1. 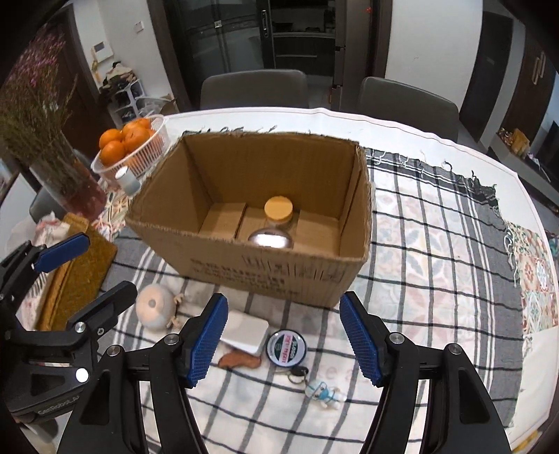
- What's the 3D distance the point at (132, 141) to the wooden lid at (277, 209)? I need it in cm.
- about 40.8 centimetres
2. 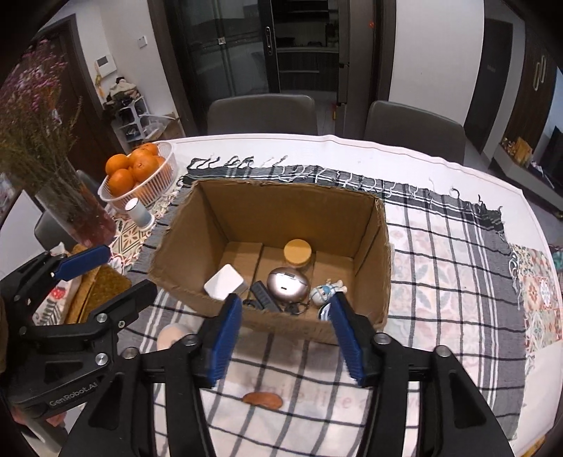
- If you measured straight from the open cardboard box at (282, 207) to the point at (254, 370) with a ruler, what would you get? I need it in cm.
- about 22.8 centimetres
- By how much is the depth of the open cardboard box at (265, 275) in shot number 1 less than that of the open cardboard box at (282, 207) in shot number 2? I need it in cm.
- 7.9 centimetres
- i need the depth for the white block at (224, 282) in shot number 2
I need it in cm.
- about 30.5 centimetres
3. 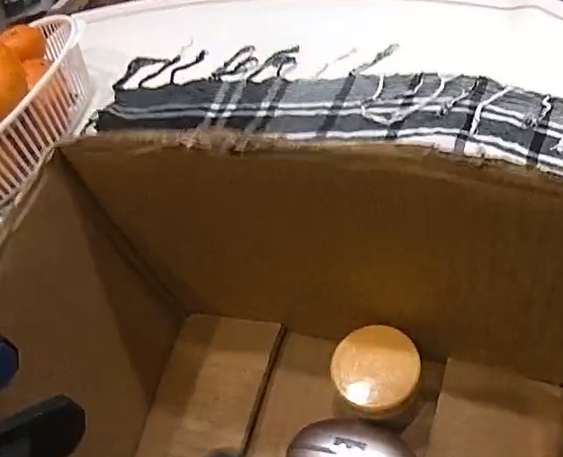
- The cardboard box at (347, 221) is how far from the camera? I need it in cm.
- about 19.0 centimetres
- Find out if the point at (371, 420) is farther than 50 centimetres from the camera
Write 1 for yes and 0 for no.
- 0
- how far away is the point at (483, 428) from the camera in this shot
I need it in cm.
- about 22.6 centimetres
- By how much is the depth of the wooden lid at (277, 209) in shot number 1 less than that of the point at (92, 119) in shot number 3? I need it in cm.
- 21.3 centimetres
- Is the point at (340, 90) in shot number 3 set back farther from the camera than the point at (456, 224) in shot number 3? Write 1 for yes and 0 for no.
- 1
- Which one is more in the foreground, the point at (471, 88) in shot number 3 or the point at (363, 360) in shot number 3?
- the point at (363, 360) in shot number 3
